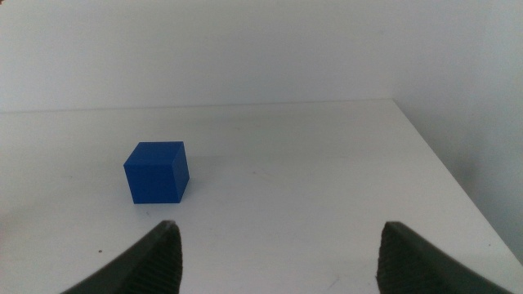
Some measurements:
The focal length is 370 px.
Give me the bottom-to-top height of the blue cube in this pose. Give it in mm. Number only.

52

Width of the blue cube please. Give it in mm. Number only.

70

